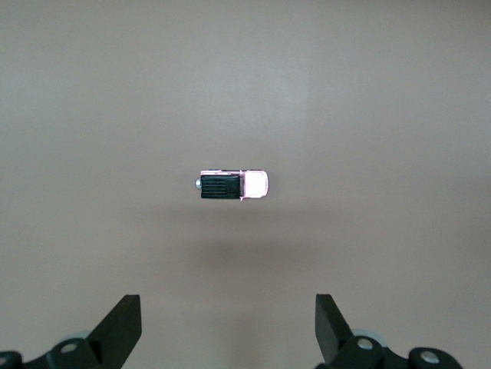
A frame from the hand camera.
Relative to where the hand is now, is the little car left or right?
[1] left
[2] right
[1] left
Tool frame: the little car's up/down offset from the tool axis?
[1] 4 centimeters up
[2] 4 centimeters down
[1] 4 centimeters up
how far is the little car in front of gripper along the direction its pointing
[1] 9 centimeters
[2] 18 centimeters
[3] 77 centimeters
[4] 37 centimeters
[4] 37 centimeters
